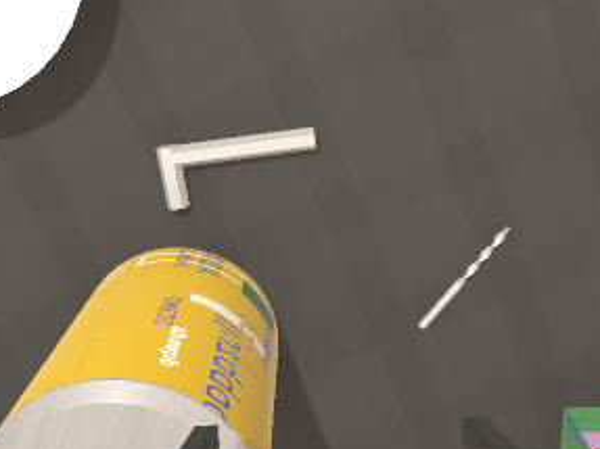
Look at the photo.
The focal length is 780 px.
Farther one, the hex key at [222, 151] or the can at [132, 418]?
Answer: the hex key
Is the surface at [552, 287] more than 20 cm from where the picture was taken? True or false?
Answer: true
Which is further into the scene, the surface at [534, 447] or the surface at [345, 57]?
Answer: the surface at [534, 447]
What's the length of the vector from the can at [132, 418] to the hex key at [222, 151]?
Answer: approximately 11.3 cm
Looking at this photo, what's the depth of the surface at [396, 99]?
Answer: approximately 27.6 cm
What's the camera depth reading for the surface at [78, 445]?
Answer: approximately 19.1 cm
